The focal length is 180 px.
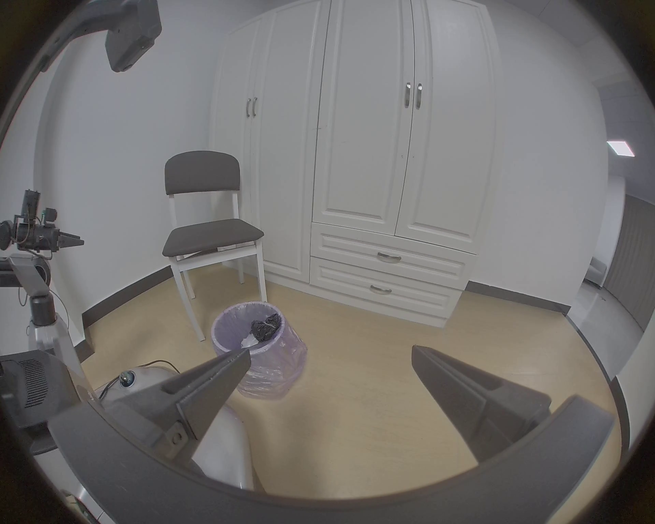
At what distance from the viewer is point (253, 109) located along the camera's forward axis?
71.6cm

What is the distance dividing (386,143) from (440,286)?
2.235 ft

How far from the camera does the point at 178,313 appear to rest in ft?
2.526

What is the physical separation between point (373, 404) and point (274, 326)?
43.4cm

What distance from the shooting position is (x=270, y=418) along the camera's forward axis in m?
0.429

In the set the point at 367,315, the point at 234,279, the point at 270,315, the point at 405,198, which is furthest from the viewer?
the point at 234,279

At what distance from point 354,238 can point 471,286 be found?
3.697 ft

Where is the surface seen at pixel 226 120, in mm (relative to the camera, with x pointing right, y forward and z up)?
(-606, 795, 852)

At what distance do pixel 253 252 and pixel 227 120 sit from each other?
863mm

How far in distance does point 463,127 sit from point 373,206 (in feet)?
1.669

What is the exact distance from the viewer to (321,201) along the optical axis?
0.810 m

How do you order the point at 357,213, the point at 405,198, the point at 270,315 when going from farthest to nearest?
the point at 357,213 → the point at 405,198 → the point at 270,315

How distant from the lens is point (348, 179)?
0.727 metres

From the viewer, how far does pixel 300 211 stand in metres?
0.869

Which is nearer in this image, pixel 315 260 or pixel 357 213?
pixel 357 213

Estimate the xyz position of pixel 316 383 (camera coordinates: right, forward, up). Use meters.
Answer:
(-0.041, 0.567, -0.441)

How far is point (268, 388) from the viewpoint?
40.6 centimetres

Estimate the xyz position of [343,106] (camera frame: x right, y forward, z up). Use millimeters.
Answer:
(67, 600, 664)

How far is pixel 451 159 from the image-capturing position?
54.5cm

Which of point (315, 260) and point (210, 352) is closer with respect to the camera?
point (210, 352)

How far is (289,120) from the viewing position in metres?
0.698

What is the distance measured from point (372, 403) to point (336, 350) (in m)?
0.265

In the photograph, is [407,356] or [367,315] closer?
[407,356]
